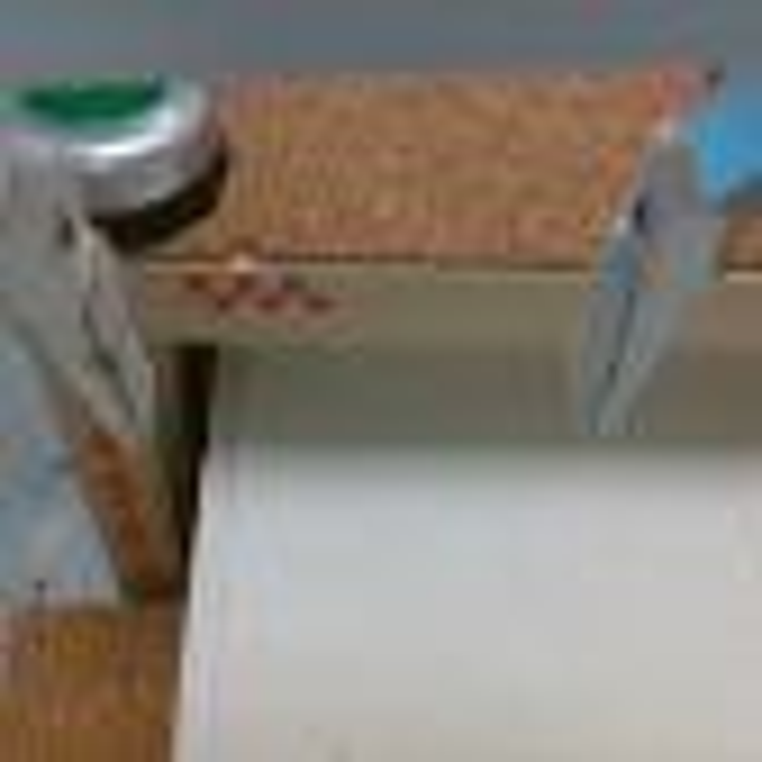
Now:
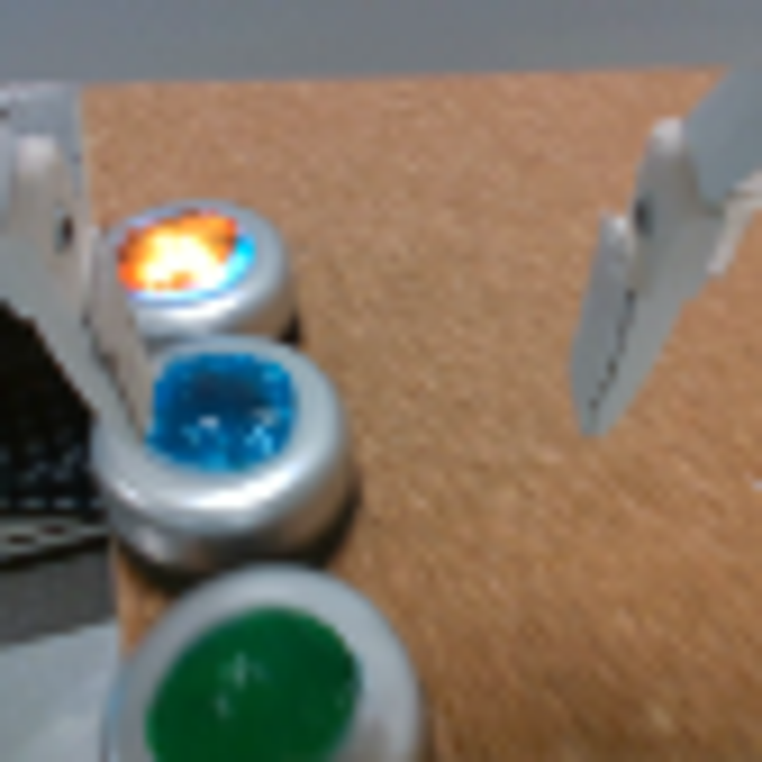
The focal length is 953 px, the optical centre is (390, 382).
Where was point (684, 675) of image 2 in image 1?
[413, 197]
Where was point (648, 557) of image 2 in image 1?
[427, 133]
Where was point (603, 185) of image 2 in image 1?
out of view
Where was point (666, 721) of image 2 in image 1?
[386, 215]
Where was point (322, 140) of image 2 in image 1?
out of view
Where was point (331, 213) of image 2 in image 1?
out of view
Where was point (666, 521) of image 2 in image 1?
[452, 117]
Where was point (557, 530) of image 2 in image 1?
[371, 105]
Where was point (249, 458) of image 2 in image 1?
out of view
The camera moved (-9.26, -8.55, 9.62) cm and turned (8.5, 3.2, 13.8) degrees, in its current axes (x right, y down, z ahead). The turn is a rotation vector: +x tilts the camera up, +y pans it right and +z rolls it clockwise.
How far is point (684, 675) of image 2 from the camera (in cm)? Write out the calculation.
Match in image 1: (413, 197)
Lens distortion: small
Corrected for the turn = (413, 197) rotated by (-8.5, -3.2, -13.8) degrees = (333, 345)
Disparity in x = 333 − 684 = -351 px
Pixels from centre = 333 − 390 = -57 px
Depth = (focal length × move right − pixels from centre × move ahead) / disparity = (953 × (-9.26) − (-57) × 9.62) / (-351) = (-8824.78 − (-548.34)) / (-351) = -8276.44 / (-351) = 23.6 cm
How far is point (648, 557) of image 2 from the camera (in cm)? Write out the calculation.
Match in image 1: (427, 133)
Lens distortion: small
Corrected for the turn = (427, 133) rotated by (-8.5, -3.2, -13.8) degrees = (332, 283)
Disparity in x = 332 − 648 = -316 px
Pixels from centre = 332 − 390 = -58 px
Depth = (focal length × move right − pixels from centre × move ahead) / disparity = (953 × (-9.26) − (-58) × 9.62) / (-316) = (-8824.78 − (-557.96)) / (-316) = -8266.82 / (-316) = 26.2 cm
